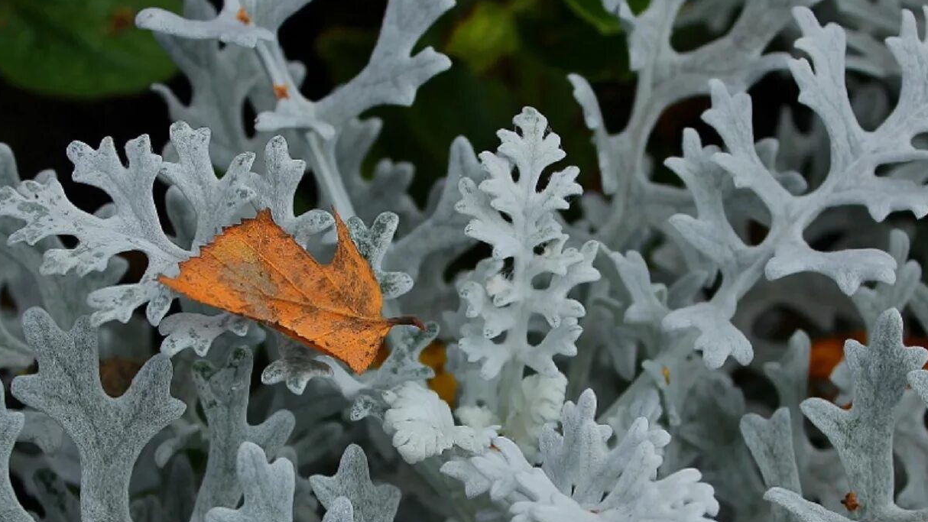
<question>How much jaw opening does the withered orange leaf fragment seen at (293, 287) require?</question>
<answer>Around 2.1cm, I'd say.</answer>
